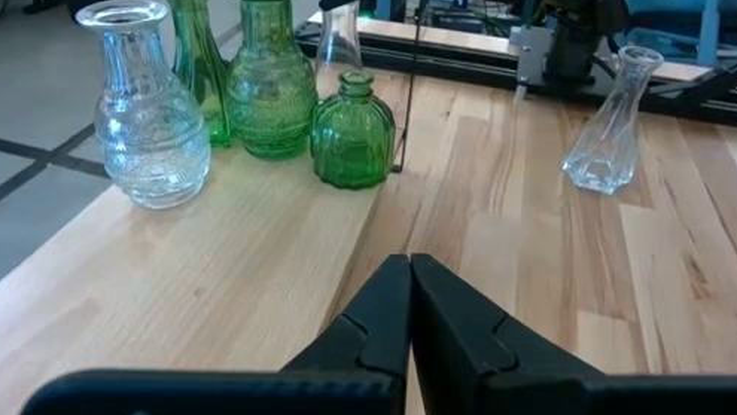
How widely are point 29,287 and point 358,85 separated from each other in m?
0.248

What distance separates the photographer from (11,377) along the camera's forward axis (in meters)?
0.247

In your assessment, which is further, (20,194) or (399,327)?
(20,194)

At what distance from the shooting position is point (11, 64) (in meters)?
2.556

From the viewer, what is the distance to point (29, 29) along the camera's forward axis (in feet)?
9.655

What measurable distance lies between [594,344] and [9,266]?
1706 millimetres

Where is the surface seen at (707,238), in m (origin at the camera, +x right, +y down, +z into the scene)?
(0.299, 0.028, 0.421)

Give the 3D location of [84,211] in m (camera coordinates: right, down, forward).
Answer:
(-0.204, 0.003, 0.344)

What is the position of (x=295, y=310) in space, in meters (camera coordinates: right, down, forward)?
(-0.043, 0.061, 0.289)

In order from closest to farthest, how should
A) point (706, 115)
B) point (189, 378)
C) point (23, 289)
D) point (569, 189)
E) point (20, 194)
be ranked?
1. point (189, 378)
2. point (23, 289)
3. point (569, 189)
4. point (706, 115)
5. point (20, 194)

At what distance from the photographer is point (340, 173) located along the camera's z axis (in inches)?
14.60

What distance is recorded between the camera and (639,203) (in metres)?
0.457

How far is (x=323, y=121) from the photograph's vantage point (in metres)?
0.365

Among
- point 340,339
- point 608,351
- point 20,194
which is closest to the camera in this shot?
point 340,339

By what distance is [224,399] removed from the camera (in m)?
0.035

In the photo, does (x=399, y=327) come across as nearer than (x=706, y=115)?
Yes

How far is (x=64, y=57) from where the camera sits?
2652mm

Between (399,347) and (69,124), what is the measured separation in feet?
8.162

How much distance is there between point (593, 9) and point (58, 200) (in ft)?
6.004

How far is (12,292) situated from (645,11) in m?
2.219

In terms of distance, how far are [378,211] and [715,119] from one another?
0.458 m

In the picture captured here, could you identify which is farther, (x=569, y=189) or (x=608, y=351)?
(x=569, y=189)

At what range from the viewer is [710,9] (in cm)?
179.8
